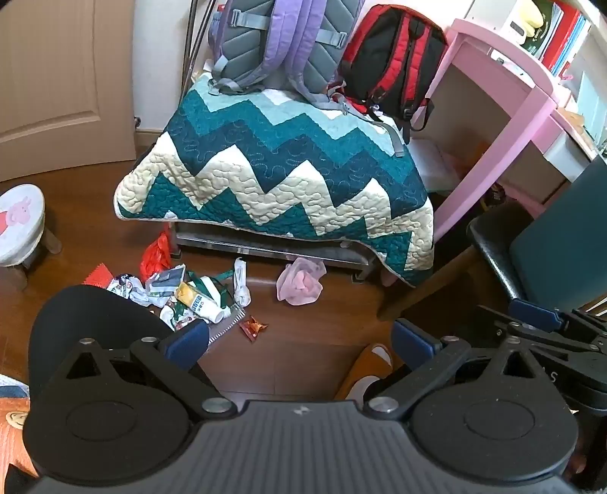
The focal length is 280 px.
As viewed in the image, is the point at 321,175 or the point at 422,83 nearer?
the point at 321,175

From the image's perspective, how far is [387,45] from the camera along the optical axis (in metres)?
0.620

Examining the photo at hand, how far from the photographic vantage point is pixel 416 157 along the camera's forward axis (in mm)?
910

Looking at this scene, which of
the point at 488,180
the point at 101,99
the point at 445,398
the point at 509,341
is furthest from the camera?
the point at 101,99

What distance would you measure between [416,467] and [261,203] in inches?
23.01

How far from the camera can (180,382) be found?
0.068m

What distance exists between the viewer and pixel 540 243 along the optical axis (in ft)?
1.409

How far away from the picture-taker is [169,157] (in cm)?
50.0

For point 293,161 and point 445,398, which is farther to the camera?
point 293,161

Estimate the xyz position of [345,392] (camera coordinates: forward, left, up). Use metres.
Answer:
(0.683, -0.118, -0.367)

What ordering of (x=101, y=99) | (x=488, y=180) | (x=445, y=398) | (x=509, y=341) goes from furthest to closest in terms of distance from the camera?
1. (x=101, y=99)
2. (x=488, y=180)
3. (x=509, y=341)
4. (x=445, y=398)

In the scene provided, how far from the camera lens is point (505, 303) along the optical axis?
19.74 inches

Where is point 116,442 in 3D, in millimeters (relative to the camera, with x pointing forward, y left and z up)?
(39, 37, -39)

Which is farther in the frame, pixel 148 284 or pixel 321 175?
pixel 148 284

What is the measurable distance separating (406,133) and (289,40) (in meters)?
0.473

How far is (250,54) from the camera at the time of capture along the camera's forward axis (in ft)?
1.938

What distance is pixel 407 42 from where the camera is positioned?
24.00 inches

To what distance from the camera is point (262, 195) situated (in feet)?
1.906

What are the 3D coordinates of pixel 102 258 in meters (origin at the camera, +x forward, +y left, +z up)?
(0.721, 0.607, -0.015)

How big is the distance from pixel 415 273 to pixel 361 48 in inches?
26.37

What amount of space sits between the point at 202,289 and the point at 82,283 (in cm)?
38.7

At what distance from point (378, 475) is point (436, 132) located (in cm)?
118.8

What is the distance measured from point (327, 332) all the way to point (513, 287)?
20.73 inches
